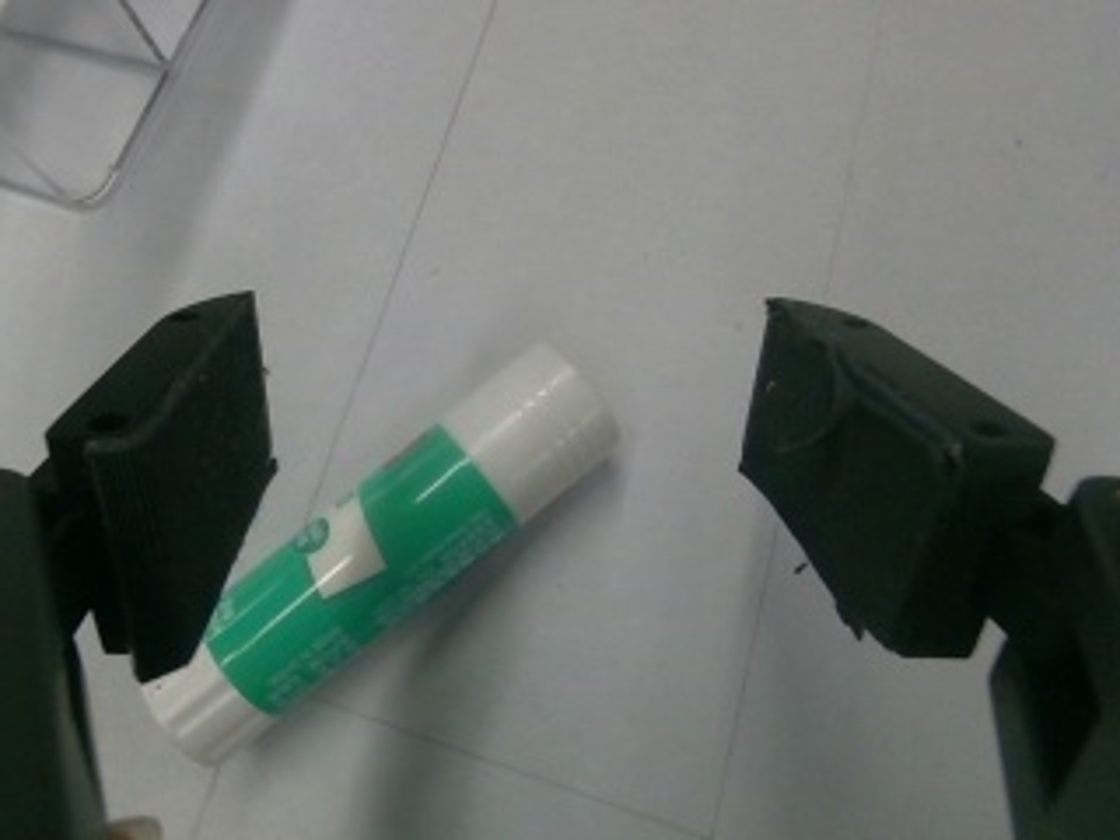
> Planning a pinch grasp: is the white ribbed cap at pixel (533,428) narrower than the 1 cm finger gap? Yes or no?
No
